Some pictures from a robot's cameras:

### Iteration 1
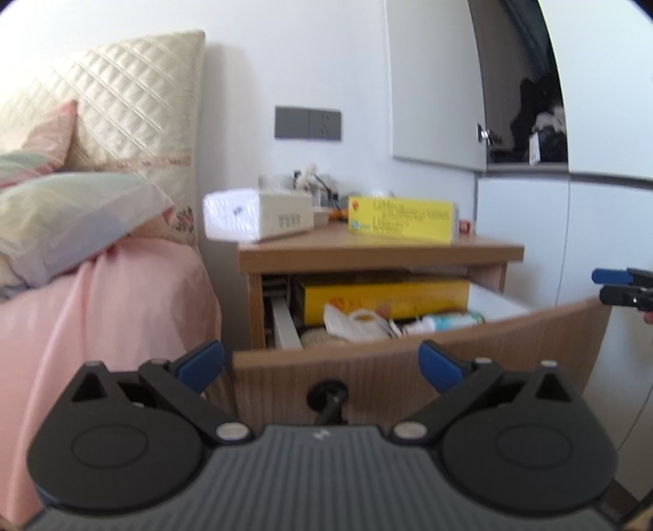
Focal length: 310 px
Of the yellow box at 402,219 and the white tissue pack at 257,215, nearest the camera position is the white tissue pack.
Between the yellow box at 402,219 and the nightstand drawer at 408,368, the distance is 0.277m.
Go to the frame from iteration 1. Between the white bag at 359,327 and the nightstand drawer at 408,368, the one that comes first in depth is the nightstand drawer.

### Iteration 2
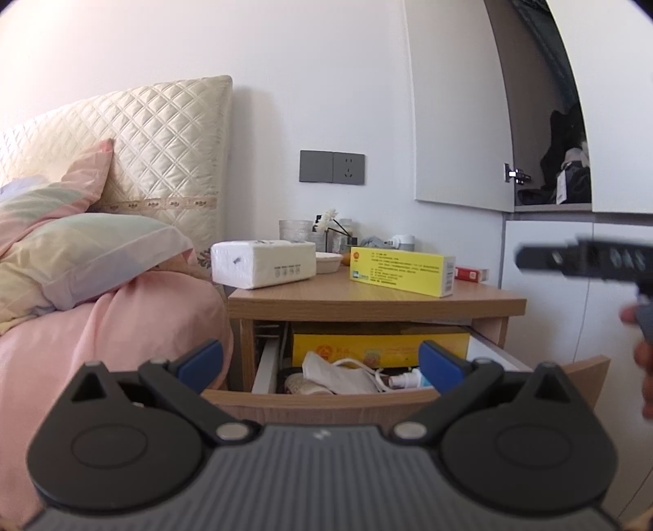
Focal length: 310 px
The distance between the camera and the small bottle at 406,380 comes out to 0.373m.

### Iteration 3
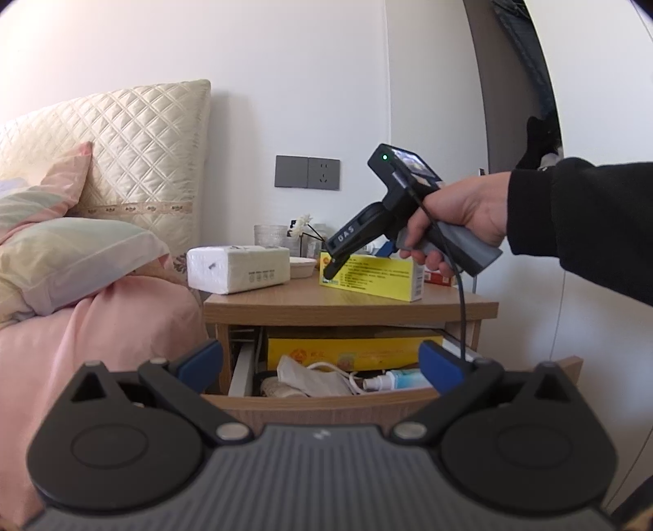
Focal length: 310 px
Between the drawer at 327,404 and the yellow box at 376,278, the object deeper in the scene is the yellow box.
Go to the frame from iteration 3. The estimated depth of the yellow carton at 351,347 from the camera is 0.408m.
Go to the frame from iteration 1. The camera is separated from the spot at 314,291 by 0.355m.

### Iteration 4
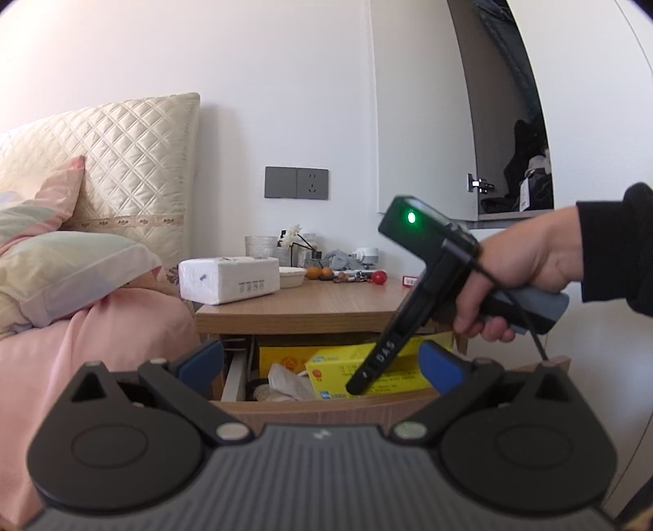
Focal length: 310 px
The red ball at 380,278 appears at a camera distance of 0.616m.
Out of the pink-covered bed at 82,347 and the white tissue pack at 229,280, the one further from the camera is the white tissue pack.
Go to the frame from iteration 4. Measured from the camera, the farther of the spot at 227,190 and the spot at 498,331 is the spot at 227,190.
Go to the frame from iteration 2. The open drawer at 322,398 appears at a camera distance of 0.184m.
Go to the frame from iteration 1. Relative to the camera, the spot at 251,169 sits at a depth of 0.691m.
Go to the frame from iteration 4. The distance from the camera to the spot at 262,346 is 0.387m.
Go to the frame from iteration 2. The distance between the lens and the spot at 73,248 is 0.279m.
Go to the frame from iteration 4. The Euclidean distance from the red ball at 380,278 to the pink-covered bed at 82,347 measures 0.536m.
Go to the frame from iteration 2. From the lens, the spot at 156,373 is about 0.080m away.
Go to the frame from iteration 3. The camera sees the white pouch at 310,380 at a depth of 0.356m.
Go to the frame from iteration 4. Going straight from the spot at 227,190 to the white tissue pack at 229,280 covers 0.450m.
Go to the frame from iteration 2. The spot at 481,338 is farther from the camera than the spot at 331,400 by 0.230m.
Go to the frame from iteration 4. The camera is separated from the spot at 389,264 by 0.863m.
